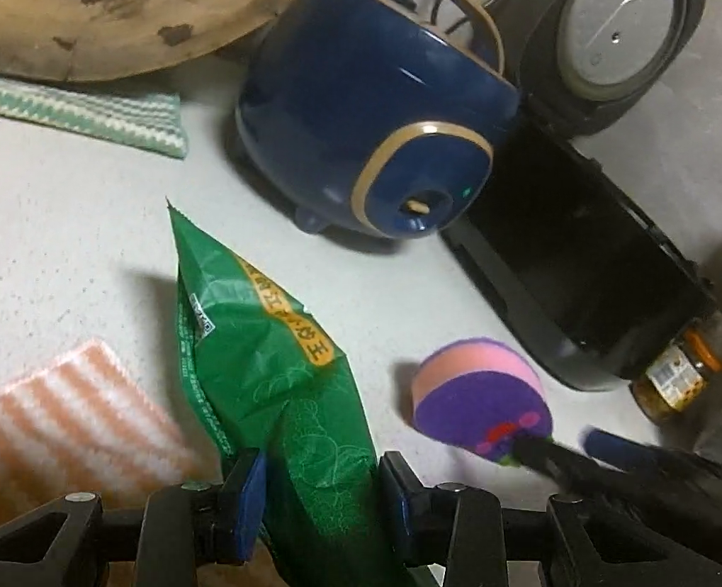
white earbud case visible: no
the surface at 404,174 distance from the surface at 346,66: 86 mm
green wrapper pixel: 271,378
